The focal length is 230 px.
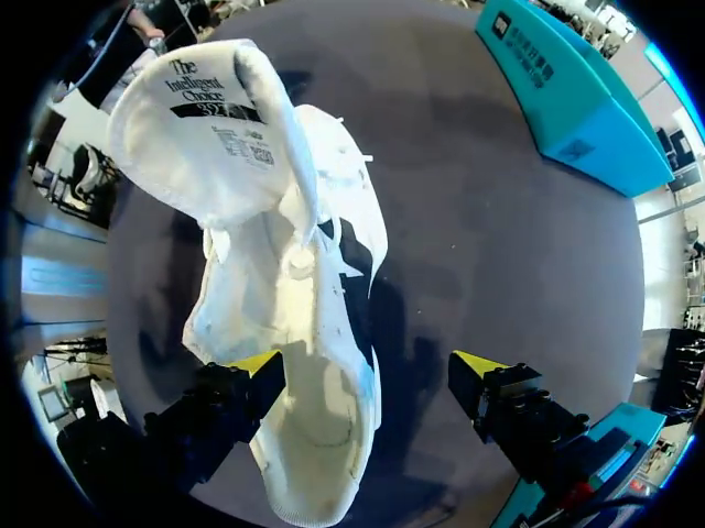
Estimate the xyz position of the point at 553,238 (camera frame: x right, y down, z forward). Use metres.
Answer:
(0.207, -0.036, 0.196)

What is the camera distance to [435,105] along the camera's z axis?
0.209 metres

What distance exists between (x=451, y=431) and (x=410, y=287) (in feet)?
0.499

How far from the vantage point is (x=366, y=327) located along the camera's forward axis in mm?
183

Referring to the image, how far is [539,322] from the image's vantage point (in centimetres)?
18.8

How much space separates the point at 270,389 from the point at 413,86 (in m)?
0.320

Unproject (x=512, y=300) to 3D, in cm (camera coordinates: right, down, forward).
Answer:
(13.8, 2.9, 18.9)

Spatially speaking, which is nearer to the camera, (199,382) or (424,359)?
(199,382)

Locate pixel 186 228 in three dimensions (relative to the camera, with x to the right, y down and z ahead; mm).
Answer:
(-195, -46, 191)

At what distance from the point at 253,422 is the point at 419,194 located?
8.01 inches

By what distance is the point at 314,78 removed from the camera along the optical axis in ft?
0.693

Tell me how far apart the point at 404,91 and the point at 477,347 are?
285mm

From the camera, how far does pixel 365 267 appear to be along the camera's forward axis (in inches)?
7.35

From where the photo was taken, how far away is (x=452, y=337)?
0.610 feet

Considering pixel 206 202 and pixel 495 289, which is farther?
pixel 495 289

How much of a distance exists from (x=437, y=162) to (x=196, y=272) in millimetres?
263

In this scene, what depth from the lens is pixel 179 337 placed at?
0.592 feet

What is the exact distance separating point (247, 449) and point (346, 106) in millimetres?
391

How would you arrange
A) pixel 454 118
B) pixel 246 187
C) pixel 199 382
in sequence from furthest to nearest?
pixel 454 118 → pixel 246 187 → pixel 199 382

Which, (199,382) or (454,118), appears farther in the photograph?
(454,118)

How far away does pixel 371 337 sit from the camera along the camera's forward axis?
18.7 cm

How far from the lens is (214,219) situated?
83mm

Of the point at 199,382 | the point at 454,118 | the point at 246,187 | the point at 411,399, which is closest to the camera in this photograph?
the point at 199,382
